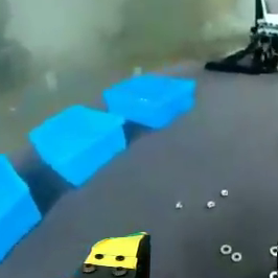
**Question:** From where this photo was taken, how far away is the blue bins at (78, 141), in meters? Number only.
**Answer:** 0.323

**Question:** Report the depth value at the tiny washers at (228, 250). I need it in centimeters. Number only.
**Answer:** 17.2

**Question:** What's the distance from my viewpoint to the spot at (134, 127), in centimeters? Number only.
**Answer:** 41.2

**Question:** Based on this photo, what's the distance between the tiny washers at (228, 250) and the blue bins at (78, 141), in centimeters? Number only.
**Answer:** 24.5

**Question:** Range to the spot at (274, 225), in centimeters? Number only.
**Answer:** 17.5

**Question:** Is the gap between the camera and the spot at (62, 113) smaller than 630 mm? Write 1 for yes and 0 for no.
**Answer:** 1

